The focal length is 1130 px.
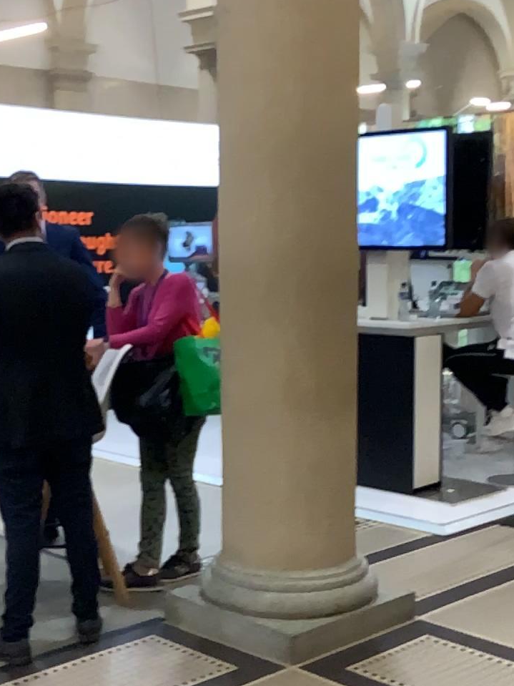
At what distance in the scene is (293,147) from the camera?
4.05 meters

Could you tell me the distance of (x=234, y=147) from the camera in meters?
4.14

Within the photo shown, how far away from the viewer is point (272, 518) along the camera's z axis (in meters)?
4.21

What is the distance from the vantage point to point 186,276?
4.90 m

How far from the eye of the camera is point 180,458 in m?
4.84

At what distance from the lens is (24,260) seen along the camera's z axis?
3.98 meters

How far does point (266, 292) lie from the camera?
13.5ft

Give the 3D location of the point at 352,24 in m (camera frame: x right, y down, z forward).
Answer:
(0.34, -1.14, 4.13)

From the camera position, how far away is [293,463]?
4176 mm

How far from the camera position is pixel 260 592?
4293mm

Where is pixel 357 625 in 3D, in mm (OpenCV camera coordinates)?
(387, 1087, 4321)
